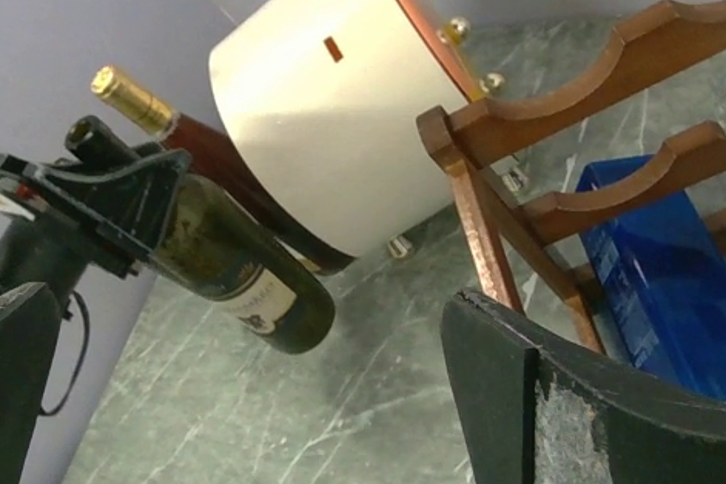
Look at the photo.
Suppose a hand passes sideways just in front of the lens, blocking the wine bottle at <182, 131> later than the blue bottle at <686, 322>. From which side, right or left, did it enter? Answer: Right
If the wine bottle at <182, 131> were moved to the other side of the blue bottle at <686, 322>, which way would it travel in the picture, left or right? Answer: Right
